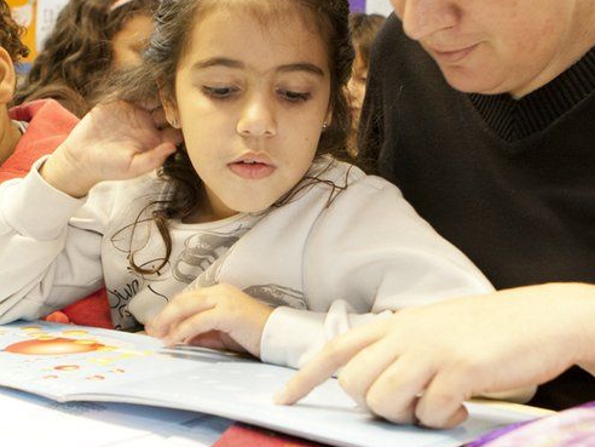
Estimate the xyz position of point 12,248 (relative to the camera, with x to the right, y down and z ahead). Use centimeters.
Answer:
(-31, 3, 113)

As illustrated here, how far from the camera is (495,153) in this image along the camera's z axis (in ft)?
3.66

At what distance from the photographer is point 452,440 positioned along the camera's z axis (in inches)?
26.2

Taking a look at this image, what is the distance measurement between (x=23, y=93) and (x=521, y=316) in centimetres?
198

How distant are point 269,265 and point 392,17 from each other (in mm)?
420

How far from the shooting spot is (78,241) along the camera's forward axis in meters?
1.23

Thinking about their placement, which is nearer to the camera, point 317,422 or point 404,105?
point 317,422

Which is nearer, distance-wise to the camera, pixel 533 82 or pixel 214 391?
pixel 214 391

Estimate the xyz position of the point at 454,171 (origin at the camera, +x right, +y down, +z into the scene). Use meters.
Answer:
(0.18, -0.06, 1.17)

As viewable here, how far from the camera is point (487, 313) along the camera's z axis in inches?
27.3

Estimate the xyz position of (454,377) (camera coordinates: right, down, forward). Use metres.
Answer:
(0.10, 0.10, 0.66)

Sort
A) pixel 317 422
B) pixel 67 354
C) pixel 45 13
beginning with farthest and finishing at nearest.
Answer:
pixel 45 13
pixel 67 354
pixel 317 422

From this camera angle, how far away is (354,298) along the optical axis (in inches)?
42.6

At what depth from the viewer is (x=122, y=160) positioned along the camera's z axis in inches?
44.2

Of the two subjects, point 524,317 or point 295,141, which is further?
point 295,141

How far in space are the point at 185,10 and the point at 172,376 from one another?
1.57ft

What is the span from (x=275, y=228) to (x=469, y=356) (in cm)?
48

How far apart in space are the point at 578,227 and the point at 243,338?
1.15 feet

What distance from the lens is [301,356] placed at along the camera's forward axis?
0.95 metres

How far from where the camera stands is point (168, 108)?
1.18 m

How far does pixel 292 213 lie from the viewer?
3.70 feet

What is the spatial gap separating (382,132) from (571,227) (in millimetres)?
324

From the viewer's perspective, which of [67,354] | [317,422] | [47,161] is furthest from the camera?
[47,161]
